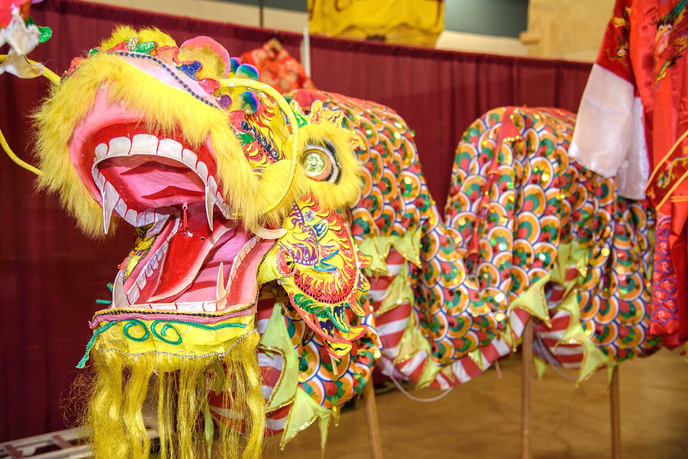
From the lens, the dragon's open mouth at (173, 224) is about 6.1 feet away.
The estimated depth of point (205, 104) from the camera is 5.4 feet.
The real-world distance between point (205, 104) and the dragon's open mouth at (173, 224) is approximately 1.0 feet.
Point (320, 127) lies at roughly 6.3 feet from the camera.
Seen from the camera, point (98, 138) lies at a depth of 5.4 feet.
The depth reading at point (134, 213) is 6.1 feet.
